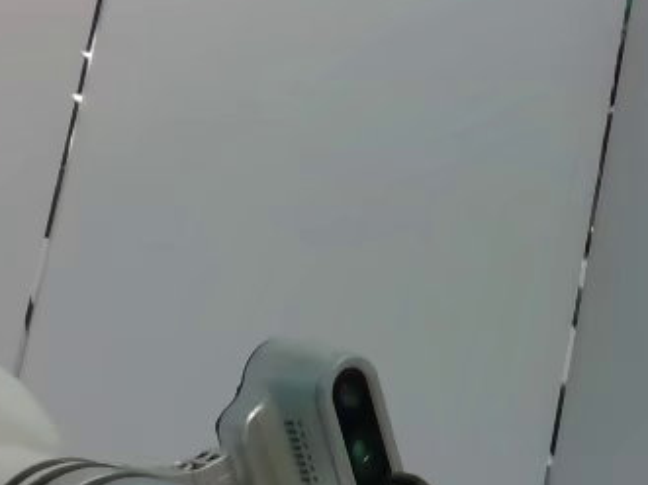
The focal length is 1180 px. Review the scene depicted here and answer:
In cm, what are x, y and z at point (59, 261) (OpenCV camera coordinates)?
(-16.9, 1.3, 78.7)

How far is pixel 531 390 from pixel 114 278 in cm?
32.3

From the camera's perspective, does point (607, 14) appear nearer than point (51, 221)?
No

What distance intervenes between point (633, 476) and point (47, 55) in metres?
0.481

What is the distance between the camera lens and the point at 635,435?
812 mm

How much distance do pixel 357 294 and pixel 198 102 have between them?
17.3 cm

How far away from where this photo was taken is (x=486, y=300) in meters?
0.885

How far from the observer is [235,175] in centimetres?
82.7

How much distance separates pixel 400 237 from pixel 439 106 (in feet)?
0.338

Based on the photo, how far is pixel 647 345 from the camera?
2.704ft

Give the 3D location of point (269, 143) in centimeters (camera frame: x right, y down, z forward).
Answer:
(-3.8, -6.9, 83.7)

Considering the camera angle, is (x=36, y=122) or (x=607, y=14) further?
(x=607, y=14)

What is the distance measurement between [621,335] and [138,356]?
1.131 feet

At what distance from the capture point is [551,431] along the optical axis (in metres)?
0.898

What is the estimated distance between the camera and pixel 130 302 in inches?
31.47

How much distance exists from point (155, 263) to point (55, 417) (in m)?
0.119

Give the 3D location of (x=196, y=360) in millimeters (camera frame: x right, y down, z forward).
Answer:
(-86, 80, 812)

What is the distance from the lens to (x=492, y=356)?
2.902ft

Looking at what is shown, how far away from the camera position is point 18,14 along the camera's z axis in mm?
787

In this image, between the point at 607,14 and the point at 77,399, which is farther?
the point at 607,14

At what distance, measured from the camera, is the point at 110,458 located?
0.791 meters
